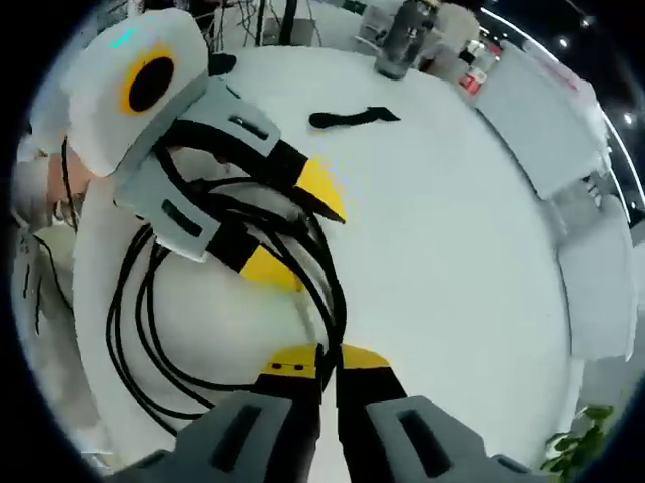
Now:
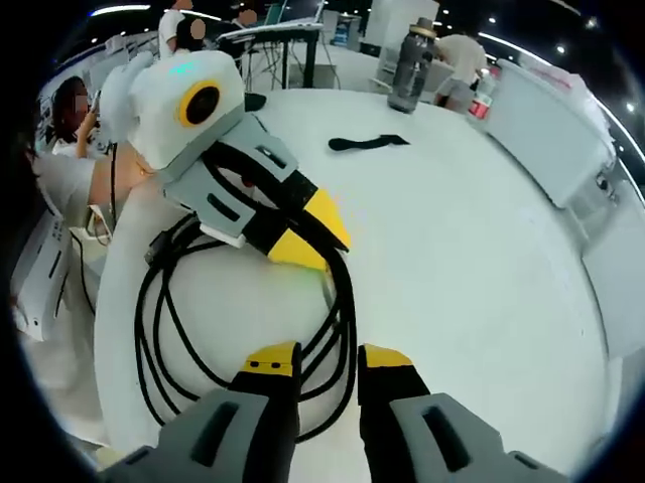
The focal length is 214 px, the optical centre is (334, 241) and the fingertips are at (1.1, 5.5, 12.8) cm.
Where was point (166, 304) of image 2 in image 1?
[143, 317]
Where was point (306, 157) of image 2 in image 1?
[288, 128]
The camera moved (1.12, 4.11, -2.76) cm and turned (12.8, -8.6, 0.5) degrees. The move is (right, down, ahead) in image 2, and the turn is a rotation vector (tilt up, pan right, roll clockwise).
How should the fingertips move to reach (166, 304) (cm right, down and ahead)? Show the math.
Same point in image 1: (143, 317)
Lens distortion: too large to triangulate
Estimated depth ~ 11.7 cm
Right of the camera ~ -12.5 cm
Down from the camera ~ 4.7 cm
From the fingertips = (right, down, depth) - fingertips = (-12.5, 4.7, 11.7) - (1.1, 5.5, 12.8) = (-13.6, -0.8, -1.1) cm
Would closing now pinch that exact spot? no
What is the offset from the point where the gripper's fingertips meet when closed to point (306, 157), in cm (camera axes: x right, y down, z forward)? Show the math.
Same point in image 1: (288, 128)
Lens distortion: too large to triangulate
Estimated depth ~ 23.5 cm
Right of the camera ~ -3.3 cm
Down from the camera ~ -9.9 cm
From the fingertips = (right, down, depth) - fingertips = (-3.3, -9.9, 23.5) - (1.1, 5.5, 12.8) = (-4.4, -15.4, 10.7) cm
Would closing now pinch that exact spot? no
